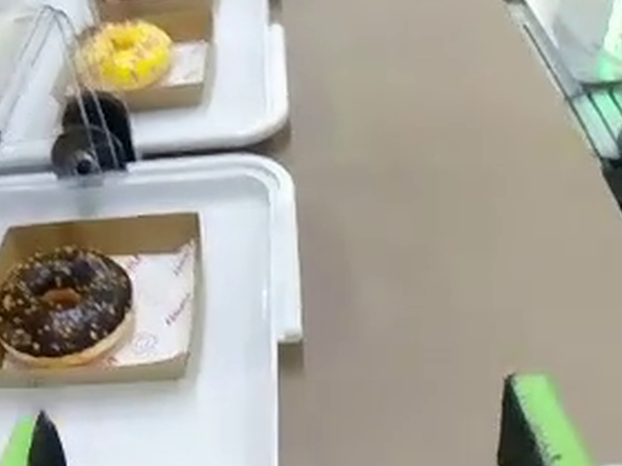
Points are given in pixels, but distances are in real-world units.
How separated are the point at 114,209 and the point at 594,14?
26.99 inches

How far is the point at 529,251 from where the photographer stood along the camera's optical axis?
554 mm

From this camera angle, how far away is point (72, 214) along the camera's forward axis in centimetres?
58.9

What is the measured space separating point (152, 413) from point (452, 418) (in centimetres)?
17.6

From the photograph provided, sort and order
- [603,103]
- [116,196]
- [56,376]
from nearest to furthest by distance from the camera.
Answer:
[56,376]
[116,196]
[603,103]

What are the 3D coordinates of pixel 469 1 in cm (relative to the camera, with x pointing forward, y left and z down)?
(82.9, -17.5, -24.5)

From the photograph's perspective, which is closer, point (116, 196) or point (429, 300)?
point (429, 300)

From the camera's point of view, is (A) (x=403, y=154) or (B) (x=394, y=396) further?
(A) (x=403, y=154)

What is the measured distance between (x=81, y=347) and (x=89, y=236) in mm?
106

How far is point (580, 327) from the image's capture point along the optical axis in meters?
0.502

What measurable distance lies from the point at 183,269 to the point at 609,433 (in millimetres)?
296

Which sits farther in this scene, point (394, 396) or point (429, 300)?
point (429, 300)

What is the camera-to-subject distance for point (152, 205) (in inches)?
23.31

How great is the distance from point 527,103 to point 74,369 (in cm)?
44.4

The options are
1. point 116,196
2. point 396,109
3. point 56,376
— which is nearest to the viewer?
point 56,376

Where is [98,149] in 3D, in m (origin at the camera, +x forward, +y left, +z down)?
(0.577, 0.156, -0.061)

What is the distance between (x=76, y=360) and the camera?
1.548 feet

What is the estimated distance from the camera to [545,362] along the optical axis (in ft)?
1.586

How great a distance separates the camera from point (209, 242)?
56.3 cm

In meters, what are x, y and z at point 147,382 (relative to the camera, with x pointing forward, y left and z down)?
(0.478, 0.098, 0.092)

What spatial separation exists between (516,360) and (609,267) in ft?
0.357

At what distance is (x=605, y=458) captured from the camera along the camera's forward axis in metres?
0.431

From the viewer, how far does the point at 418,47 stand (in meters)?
0.761
